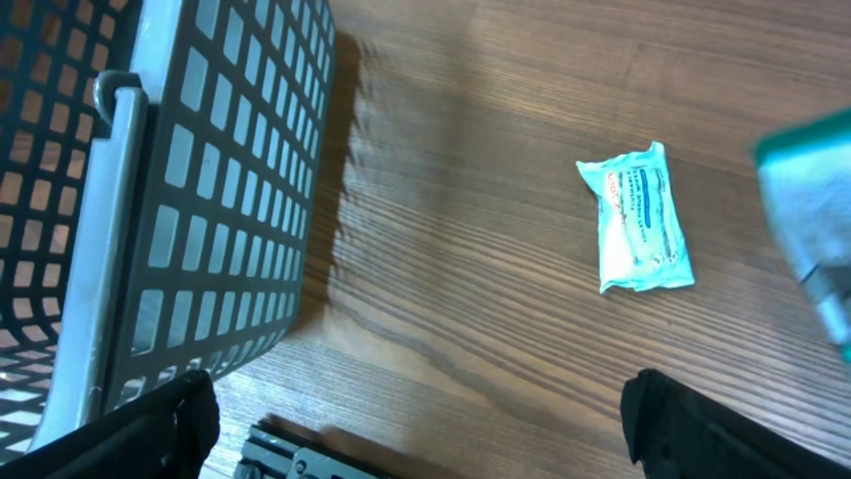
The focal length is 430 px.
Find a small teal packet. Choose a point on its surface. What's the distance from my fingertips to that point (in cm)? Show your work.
Where the fingertips would meet: pixel (422, 393), depth: about 9.5 cm
Small teal packet: pixel (645, 264), depth: about 35.4 cm
Ahead = object depth - fingertip depth = 35.4 - 9.5 = 25.9 cm
Right of the fingertips: about 18.1 cm
Down from the fingertips: about -1.4 cm
Straight-line distance = sqrt(ahead^2 + right^2 + down^2) = sqrt(25.9^2 + 18.1^2 + (-1.4)^2) = 31.6 cm
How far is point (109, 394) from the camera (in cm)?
16.1
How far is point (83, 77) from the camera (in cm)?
41.5
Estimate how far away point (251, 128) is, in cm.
25.1
